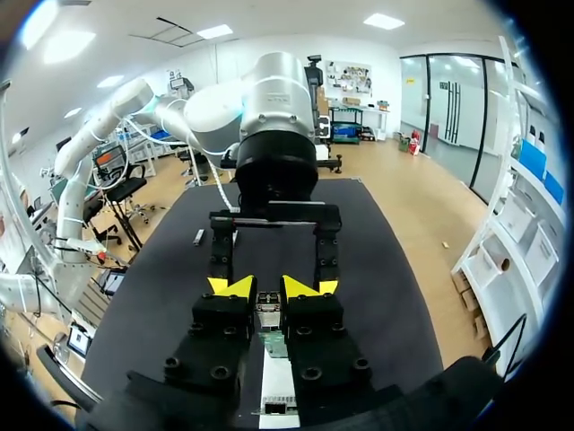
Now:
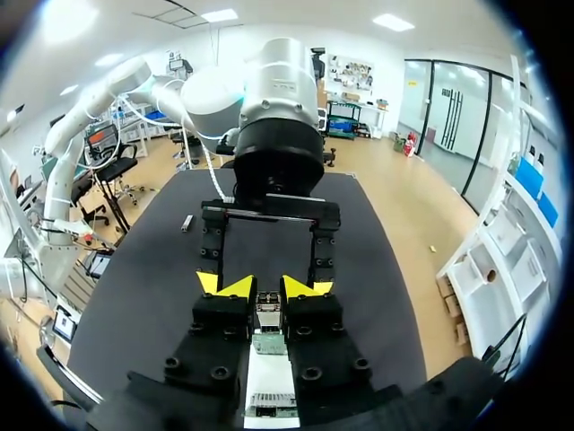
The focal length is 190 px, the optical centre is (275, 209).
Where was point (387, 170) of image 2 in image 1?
[393, 171]
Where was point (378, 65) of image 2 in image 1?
[374, 67]
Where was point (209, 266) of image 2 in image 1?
[219, 271]
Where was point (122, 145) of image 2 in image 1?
[130, 165]
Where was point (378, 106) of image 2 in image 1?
[380, 107]
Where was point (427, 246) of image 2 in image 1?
[439, 243]
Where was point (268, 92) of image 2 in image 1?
[264, 106]
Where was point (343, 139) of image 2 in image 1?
[348, 144]
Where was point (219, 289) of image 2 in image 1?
hidden
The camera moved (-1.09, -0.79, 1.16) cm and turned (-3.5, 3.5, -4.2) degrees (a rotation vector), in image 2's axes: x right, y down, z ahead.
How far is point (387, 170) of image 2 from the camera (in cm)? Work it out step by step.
Match in image 1: (393, 171)
Lens distortion: too large to triangulate
Estimated depth ≈ 232.4 cm
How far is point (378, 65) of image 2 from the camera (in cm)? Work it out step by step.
Match in image 1: (374, 67)
Lens distortion: too large to triangulate
Estimated depth ≈ 263.8 cm
